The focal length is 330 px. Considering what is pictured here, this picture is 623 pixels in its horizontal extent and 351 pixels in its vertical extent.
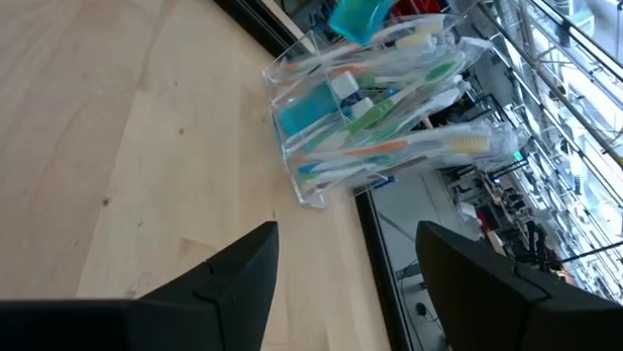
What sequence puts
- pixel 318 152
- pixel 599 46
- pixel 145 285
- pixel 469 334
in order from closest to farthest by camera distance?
pixel 469 334, pixel 145 285, pixel 318 152, pixel 599 46

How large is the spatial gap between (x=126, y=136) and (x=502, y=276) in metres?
0.210

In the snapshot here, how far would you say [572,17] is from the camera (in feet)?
12.510

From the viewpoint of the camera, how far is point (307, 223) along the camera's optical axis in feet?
1.064

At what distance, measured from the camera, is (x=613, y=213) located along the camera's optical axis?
363.1 cm

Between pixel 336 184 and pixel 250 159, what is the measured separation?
0.088m

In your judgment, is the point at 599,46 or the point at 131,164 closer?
the point at 131,164

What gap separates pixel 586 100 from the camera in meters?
3.810

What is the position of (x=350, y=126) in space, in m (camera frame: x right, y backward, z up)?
(0.039, -0.321, 0.047)

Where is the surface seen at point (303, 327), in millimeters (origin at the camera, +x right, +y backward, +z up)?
(-6, -249, -116)

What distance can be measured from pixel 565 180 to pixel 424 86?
4735mm

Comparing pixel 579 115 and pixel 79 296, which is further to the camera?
pixel 579 115

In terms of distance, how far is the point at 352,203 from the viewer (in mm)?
441

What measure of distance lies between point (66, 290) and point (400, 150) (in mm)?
267

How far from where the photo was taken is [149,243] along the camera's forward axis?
0.595 feet

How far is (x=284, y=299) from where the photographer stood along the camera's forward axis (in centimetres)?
24.6

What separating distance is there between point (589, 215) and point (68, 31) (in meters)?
4.986

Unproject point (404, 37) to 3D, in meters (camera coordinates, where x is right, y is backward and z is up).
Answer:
(0.090, -0.317, 0.134)

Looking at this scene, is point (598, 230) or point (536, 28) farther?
point (536, 28)

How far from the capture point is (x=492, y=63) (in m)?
4.620

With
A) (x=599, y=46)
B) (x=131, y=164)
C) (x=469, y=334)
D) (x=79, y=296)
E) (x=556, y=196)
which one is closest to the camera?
(x=469, y=334)

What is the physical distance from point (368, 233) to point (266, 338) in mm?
231

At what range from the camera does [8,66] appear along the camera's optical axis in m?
0.165
